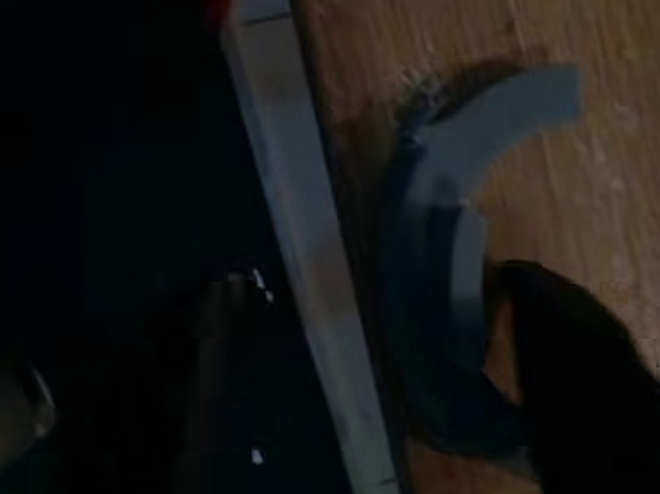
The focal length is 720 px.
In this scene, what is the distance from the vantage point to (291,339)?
811 millimetres

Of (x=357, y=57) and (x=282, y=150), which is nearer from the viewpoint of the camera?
(x=357, y=57)

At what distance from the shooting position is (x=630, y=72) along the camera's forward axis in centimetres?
12.4

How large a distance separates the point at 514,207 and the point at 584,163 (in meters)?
0.015

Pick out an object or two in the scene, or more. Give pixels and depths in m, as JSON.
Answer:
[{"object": "grey curved scrap", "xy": [457, 248], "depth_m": 0.100}]

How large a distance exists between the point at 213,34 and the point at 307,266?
0.908 ft

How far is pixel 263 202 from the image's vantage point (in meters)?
0.801

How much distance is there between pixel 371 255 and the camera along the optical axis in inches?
3.95

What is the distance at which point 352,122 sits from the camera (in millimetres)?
99

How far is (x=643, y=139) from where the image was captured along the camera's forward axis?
122 millimetres

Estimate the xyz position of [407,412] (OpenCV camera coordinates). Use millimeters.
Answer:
(11, 23, 104)

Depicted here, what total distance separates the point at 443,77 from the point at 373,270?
0.031 metres

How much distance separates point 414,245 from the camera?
98mm

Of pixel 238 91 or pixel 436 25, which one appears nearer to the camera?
pixel 436 25

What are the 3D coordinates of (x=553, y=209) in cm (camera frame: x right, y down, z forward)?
(3.4, -0.6, 11.1)

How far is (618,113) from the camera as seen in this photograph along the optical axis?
121 millimetres

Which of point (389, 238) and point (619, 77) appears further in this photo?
point (619, 77)
